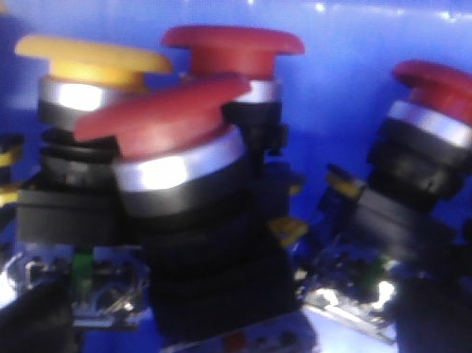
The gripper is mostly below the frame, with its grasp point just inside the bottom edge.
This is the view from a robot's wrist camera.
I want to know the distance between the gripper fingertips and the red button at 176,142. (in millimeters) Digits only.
52
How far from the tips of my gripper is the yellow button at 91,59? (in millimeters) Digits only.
76
